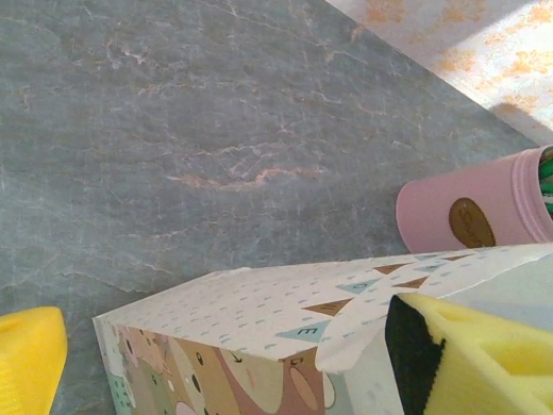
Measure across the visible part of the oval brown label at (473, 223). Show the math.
Physical size: about 3.5 cm
Opposite edges: (453, 233), (485, 218)
Apparent size = sqrt((485 - 453)^2 + (233 - 218)^2) = 35 px
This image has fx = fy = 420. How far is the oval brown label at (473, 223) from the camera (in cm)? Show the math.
Depth = focal length * physical size / apparent size = 420 * 3.5 / 35 = 42.0 cm
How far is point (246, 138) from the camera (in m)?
0.425
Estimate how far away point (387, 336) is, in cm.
9.2
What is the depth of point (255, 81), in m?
0.453
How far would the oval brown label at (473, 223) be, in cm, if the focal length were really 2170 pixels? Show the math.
Depth = focal length * physical size / apparent size = 2170 * 3.5 / 35 = 217.0 cm
